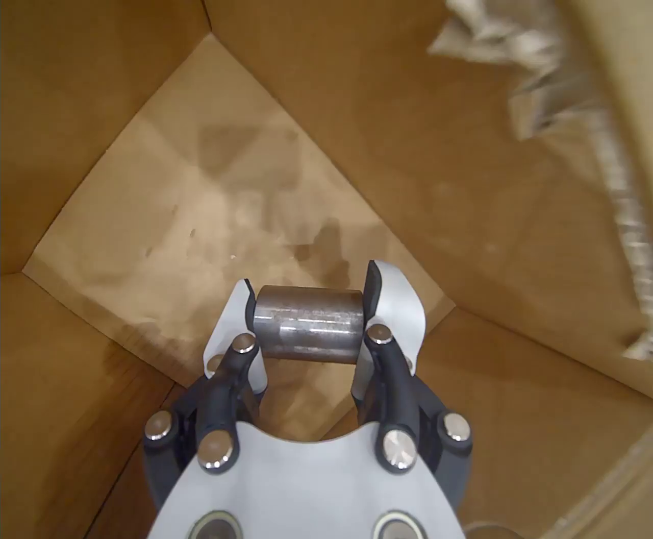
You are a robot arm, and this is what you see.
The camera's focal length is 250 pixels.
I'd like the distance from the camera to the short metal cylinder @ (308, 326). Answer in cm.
10.8 centimeters
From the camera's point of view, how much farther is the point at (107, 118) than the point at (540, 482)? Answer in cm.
2.3 centimeters
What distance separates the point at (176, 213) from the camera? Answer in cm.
17.9 centimeters
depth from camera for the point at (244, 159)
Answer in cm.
18.0 centimeters
